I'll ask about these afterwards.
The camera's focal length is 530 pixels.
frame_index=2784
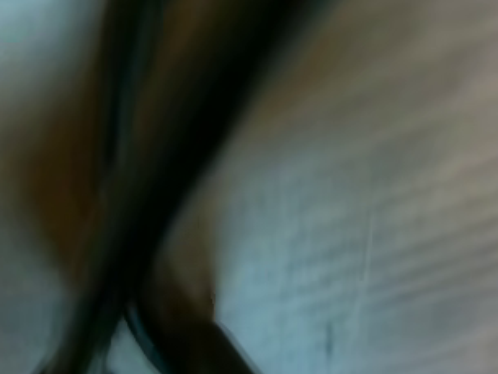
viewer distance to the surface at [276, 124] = 79mm
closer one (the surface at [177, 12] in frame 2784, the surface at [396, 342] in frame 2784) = The surface at [177, 12] in frame 2784
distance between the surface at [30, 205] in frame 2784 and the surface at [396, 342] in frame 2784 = 72mm
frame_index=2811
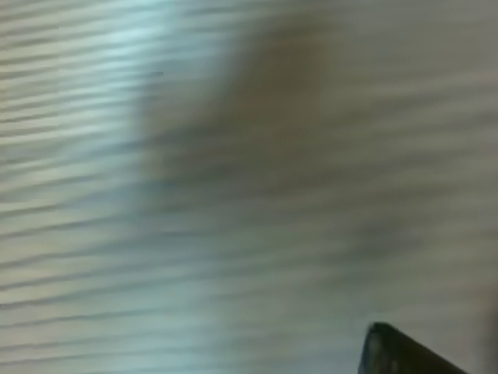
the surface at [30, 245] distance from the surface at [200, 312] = 72mm
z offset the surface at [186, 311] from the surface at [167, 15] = 37mm
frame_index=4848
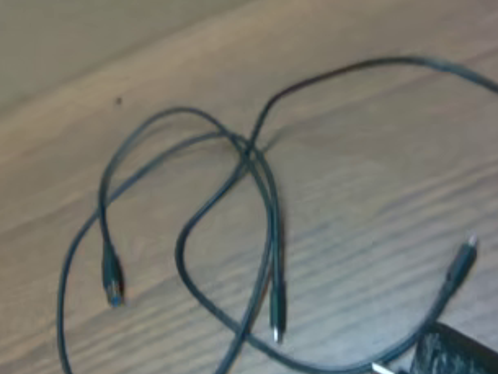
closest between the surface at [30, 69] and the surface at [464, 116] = The surface at [464, 116]
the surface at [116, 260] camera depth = 385mm
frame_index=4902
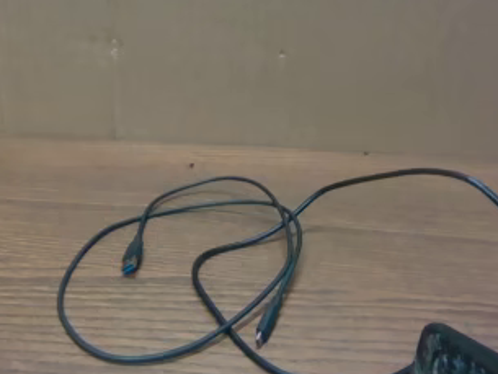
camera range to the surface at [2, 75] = 606mm
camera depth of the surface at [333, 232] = 482mm
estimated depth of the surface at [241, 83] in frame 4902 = 604mm
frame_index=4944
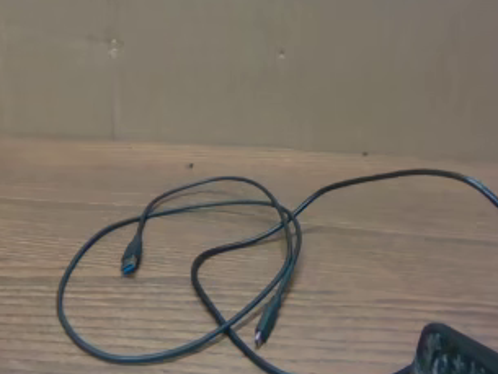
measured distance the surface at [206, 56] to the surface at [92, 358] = 369mm
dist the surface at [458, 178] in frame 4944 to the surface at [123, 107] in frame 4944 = 373mm
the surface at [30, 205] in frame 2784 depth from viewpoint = 78mm
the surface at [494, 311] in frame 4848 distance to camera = 311mm
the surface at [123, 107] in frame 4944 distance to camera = 620mm
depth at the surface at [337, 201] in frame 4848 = 369mm
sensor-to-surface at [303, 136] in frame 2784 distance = 81mm
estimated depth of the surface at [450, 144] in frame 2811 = 187mm
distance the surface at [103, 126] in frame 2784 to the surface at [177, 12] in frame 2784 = 19mm
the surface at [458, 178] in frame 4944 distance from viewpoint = 584mm
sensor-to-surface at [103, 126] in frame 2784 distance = 73mm
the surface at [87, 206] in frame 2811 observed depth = 194mm
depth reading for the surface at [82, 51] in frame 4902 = 591mm
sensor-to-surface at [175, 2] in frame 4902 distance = 566mm
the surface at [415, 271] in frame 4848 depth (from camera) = 332mm
